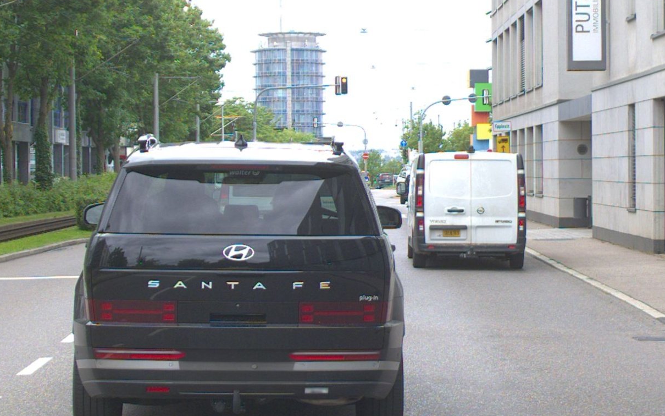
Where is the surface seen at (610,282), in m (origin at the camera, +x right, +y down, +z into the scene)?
(4.00, 1.05, 27.08)

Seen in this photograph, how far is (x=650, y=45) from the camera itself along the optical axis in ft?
119

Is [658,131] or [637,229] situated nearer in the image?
[658,131]

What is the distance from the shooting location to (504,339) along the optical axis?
60.1ft

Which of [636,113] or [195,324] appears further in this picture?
[636,113]

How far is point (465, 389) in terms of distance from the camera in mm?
13792

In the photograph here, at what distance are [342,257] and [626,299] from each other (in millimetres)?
14762

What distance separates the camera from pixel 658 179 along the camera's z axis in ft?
114

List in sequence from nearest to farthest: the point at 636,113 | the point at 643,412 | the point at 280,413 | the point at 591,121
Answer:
the point at 280,413, the point at 643,412, the point at 636,113, the point at 591,121

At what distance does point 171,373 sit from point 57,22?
55.5 metres

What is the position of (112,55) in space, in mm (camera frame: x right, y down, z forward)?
(-8985, -6173, 77139)

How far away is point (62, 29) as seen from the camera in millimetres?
64859

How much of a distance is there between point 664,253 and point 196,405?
2526cm

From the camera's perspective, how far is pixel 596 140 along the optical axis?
48.8 meters

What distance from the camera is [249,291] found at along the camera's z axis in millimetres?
9562

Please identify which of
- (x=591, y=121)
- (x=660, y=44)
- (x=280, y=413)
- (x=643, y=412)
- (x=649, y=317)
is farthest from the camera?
(x=591, y=121)

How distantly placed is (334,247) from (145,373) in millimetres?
1156

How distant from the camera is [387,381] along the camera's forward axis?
9.76 m

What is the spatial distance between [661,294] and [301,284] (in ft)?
50.6

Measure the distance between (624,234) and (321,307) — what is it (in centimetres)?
3068

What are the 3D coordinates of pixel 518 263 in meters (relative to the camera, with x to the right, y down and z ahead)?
(3.24, 0.97, 32.75)

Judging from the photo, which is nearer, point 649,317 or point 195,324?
point 195,324

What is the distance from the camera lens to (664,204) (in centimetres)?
3429
